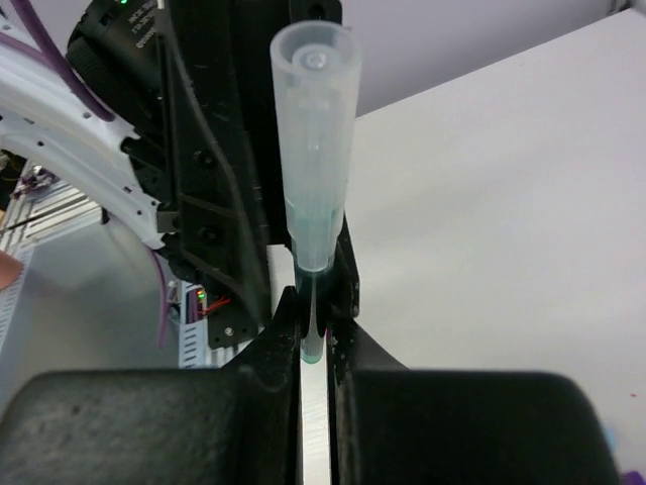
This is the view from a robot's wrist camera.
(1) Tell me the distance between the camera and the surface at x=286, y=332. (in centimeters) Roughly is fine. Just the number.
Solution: 10
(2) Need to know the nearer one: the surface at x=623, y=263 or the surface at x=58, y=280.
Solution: surface at x=623, y=263
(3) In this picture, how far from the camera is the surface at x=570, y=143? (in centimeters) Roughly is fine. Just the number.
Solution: 54
